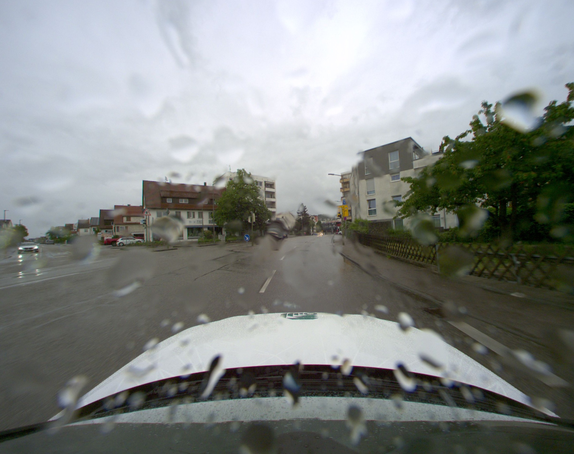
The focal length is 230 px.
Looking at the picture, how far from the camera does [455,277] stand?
6.03 meters

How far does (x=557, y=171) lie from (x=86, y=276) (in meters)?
18.0

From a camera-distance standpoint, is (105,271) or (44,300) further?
(105,271)

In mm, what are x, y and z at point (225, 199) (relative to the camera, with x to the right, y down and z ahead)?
(-10750, -4714, 40549)

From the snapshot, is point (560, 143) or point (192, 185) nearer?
point (560, 143)

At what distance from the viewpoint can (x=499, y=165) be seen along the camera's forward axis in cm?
869

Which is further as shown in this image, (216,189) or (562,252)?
(216,189)

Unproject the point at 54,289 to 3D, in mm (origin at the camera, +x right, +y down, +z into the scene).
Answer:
(-6735, 1780, 6859)

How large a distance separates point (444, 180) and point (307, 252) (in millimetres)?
8221

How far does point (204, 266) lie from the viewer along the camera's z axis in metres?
10.2

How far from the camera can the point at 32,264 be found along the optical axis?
50.6ft

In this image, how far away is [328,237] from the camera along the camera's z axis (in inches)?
1181

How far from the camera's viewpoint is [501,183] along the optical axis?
8986 millimetres

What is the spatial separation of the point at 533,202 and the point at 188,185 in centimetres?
5459

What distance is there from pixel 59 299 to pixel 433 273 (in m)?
9.79

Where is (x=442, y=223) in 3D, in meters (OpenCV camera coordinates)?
(17.48, -0.44, 24.79)

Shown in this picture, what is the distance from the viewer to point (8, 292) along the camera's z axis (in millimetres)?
6628

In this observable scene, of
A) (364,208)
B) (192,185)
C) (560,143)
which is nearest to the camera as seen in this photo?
(560,143)

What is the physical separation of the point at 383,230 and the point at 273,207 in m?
48.0

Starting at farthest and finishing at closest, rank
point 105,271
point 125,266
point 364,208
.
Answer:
point 364,208 → point 125,266 → point 105,271

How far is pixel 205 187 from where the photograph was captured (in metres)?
54.1

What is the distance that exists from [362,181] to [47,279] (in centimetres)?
3118

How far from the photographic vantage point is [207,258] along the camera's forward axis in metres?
13.7
